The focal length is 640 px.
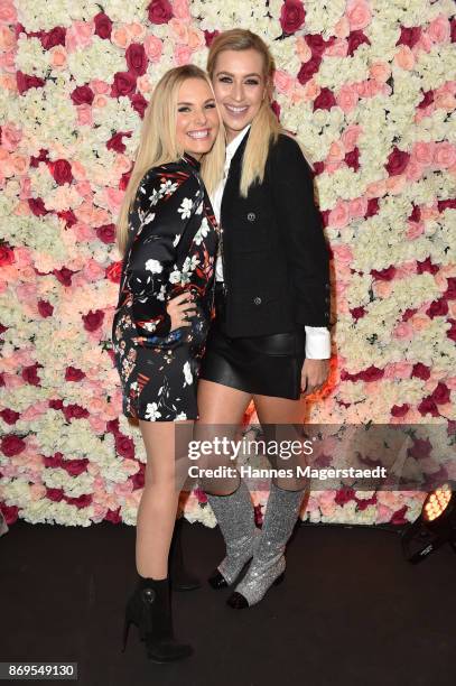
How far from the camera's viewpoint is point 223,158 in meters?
2.52

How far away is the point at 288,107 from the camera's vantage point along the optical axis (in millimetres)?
2988

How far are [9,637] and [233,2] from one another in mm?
2891

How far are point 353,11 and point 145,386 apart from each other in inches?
75.4

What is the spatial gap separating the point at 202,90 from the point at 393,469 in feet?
7.37

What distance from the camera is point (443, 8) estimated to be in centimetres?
286

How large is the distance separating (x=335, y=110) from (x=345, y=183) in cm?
33

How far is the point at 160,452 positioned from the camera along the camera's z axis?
239 cm

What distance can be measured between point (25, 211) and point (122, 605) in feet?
6.31

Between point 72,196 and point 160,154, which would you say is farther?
point 72,196

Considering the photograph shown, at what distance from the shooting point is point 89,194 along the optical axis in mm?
3123

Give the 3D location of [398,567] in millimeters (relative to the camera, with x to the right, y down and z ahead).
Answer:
(846, 1116, 3197)

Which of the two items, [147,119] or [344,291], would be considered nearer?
[147,119]

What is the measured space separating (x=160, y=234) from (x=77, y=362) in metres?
1.39

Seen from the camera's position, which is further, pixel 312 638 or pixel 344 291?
pixel 344 291

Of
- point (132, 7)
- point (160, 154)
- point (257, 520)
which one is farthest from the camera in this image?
point (257, 520)

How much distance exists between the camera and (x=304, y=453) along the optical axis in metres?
2.84

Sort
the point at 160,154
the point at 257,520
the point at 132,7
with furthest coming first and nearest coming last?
1. the point at 257,520
2. the point at 132,7
3. the point at 160,154

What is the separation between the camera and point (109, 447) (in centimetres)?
348

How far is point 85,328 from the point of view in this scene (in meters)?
3.29

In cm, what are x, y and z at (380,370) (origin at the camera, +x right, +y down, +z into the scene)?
(80, 14, 337)

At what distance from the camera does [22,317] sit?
332cm

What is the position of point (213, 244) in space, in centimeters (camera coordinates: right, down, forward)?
(-5, -36, 236)
